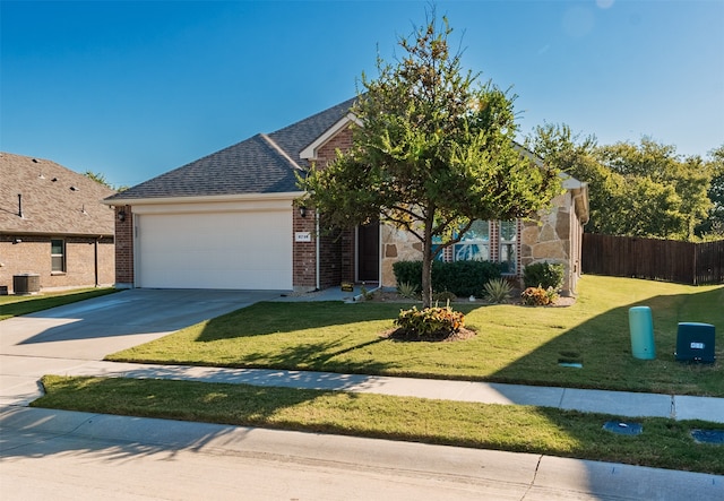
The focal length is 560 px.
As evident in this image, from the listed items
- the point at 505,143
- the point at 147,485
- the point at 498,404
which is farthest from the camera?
the point at 505,143

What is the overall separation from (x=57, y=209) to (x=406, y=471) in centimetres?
2323

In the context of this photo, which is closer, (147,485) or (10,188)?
(147,485)

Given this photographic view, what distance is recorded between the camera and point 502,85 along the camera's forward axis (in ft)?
30.9

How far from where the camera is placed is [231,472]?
4832 millimetres

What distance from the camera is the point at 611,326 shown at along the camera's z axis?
10438 mm

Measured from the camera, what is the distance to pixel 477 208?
8.49 metres

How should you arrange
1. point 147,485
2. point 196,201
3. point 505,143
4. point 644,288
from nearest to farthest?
point 147,485 → point 505,143 → point 196,201 → point 644,288

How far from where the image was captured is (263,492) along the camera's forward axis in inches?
173

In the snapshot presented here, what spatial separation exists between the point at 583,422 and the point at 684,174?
36136mm

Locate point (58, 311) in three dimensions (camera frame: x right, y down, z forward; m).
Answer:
(-7.86, 1.58, 14.38)

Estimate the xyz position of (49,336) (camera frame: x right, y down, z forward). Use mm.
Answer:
(-6371, 1751, 11320)

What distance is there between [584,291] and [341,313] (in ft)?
27.0

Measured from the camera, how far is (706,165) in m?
41.2

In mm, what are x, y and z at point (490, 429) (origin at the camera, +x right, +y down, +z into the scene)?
(1239, 1725, 5363)

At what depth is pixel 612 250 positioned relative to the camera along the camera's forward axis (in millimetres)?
26062

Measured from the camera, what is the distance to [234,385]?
24.2 feet

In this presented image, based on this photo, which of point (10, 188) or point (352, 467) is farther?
point (10, 188)

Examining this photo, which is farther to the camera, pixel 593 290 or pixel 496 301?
pixel 593 290

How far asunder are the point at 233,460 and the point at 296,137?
16.1m

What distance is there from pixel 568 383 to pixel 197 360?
5.52 meters

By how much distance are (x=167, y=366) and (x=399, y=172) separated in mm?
4733

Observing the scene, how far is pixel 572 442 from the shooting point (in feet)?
16.2
